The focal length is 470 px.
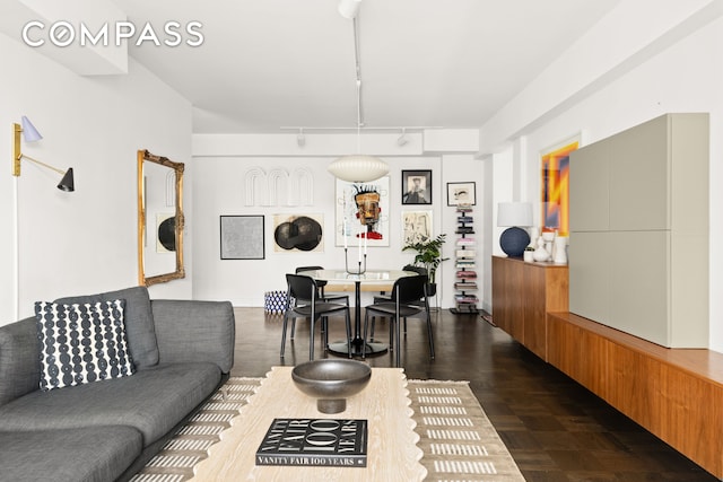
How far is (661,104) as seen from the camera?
3158mm

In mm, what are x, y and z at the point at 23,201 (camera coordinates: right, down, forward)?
(-2092, -244, 2930)

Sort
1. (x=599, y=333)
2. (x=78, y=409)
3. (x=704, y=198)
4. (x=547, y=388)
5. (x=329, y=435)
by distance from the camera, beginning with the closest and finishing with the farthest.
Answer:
1. (x=329, y=435)
2. (x=78, y=409)
3. (x=704, y=198)
4. (x=599, y=333)
5. (x=547, y=388)

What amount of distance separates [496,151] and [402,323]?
2762 millimetres

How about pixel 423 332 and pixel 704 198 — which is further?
pixel 423 332

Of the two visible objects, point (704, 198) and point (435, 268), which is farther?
point (435, 268)

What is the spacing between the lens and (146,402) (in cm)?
229

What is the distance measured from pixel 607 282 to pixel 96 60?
3828 mm

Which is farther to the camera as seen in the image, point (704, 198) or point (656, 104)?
point (656, 104)

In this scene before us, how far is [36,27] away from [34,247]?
133 cm

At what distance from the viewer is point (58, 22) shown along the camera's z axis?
9.05 ft

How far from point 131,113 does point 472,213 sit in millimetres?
5182

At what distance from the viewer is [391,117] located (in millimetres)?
6418

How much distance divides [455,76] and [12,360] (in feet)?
13.9

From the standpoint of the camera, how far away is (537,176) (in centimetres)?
541

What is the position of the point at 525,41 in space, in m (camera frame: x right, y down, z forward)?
(1.34, -1.63, 3.86)

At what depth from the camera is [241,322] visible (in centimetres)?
653

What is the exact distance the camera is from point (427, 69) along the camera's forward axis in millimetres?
4547

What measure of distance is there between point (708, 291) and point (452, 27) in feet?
8.18

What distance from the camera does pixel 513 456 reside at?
2.59 m

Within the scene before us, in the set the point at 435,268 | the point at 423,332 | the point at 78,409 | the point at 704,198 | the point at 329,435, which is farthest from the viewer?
the point at 435,268

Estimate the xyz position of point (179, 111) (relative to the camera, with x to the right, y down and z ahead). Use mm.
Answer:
(-2053, -1462, 5332)

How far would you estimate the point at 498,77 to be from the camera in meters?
4.76
